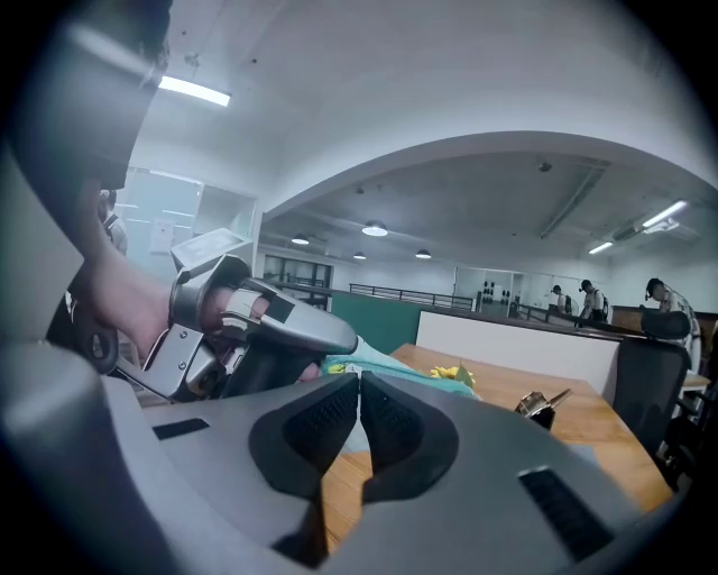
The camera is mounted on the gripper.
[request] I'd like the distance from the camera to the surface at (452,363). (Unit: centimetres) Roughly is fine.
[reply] Estimated at 69 cm.
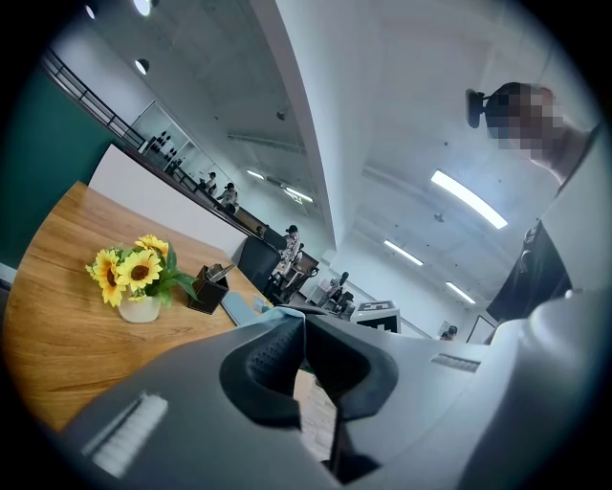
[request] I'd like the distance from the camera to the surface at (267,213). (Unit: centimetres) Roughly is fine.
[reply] Estimated at 520 cm.
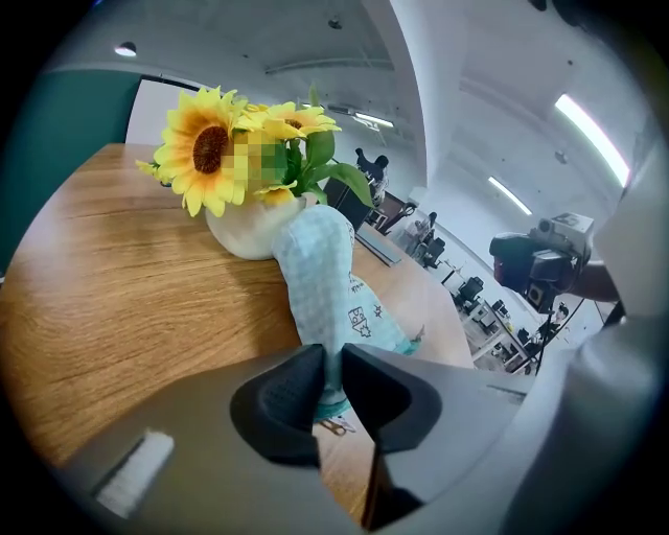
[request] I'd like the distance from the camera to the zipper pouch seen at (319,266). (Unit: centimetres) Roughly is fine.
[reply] Estimated at 13 cm.
